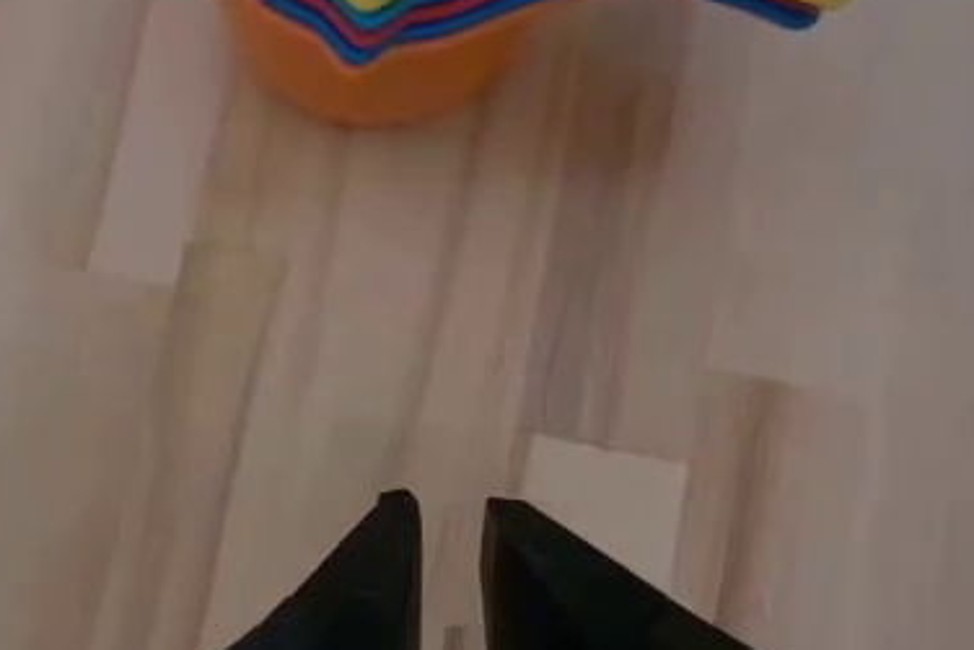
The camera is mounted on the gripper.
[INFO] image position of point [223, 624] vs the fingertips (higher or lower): Lower.
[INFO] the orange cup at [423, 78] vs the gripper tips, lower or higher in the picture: Higher.
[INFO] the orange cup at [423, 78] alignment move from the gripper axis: Left by 0.1 in, up by 2.3 in.
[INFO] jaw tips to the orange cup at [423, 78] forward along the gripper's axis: 4.3 in.
